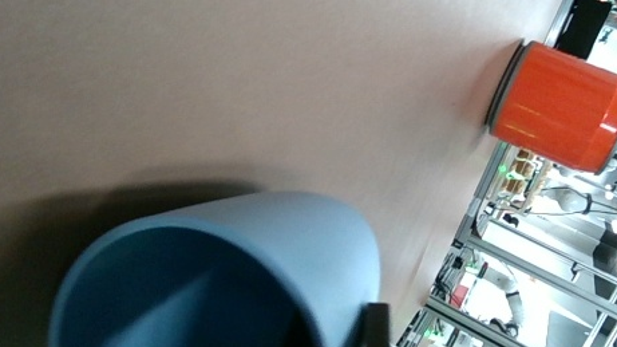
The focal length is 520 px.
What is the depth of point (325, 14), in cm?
19.9
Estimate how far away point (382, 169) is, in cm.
38.4
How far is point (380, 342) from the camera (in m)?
0.136
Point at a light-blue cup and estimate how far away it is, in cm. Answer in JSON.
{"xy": [201, 287], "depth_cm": 18.3}
